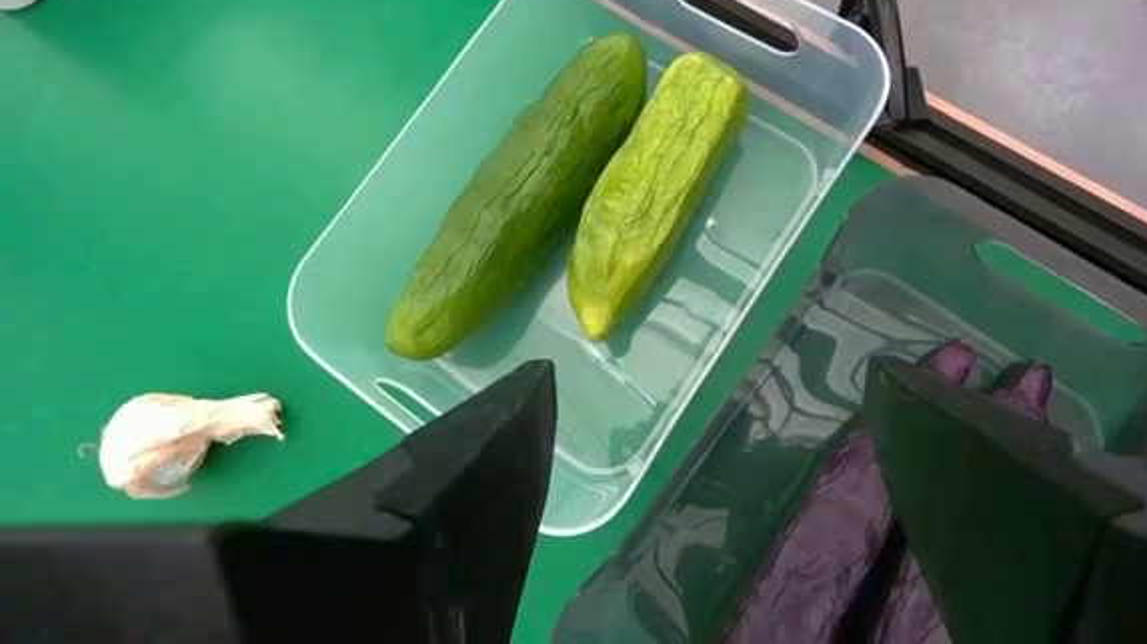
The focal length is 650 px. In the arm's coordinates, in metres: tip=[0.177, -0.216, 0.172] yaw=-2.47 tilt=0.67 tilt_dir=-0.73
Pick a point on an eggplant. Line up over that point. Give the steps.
Eggplant: at (811, 577)
Going straight down, the gripper lands at: (718, 446)
Offset right in the image ≈ 0.030 m
Offset up in the image ≈ -0.044 m
Image right, in the arm's axes = (cos(yaw), sin(yaw)) = (cos(-2.47), sin(-2.47)) = (-0.783, -0.622)
Image up, in the arm's axes = (-sin(yaw), cos(yaw)) = (0.622, -0.783)
Move = offset right · image right + offset up · image up = 0.030 · (-0.783, -0.622) + (-0.044) · (0.622, -0.783) = (-0.051, 0.016) m
Goal = tip + move = (0.177, -0.216) + (-0.051, 0.016) = (0.126, -0.200) m
Distance to move = √((-0.051)² + 0.016²) = 0.053 m
Already lined up (within 0.02 m)? 0.053 ≥ 0.02, so no
